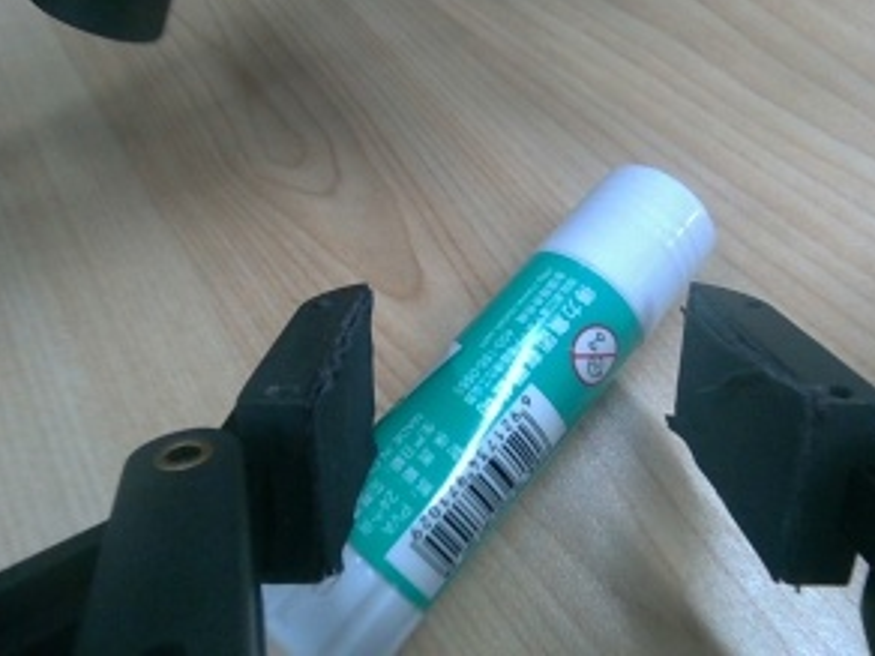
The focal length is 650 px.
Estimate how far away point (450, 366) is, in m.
0.105
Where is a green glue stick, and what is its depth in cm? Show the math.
Location: (471, 432)
Edge pixels: (433, 375), (542, 463)
Span in the image = sqrt((542 - 433)**2 + (463 - 375)**2) = 140 px
True span ~ 2.2 cm
Depth = focal length * true span / span in the image = 650 * 2.2 / 140 = 10.2 cm
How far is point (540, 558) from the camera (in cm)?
10.8
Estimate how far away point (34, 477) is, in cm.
12.2
